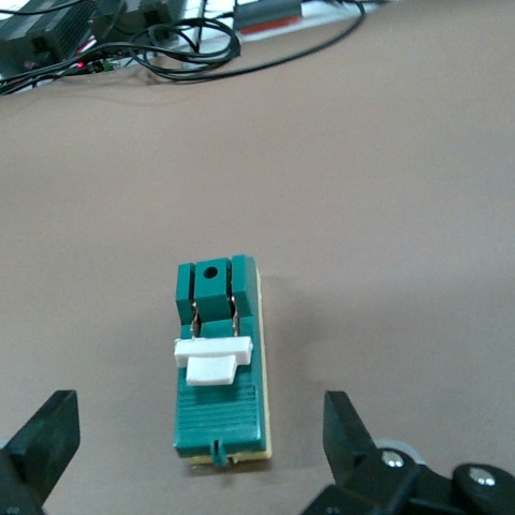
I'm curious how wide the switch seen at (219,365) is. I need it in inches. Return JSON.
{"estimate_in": 2}

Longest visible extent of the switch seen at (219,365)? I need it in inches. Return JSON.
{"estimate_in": 4}

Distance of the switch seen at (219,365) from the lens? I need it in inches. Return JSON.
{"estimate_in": 8}

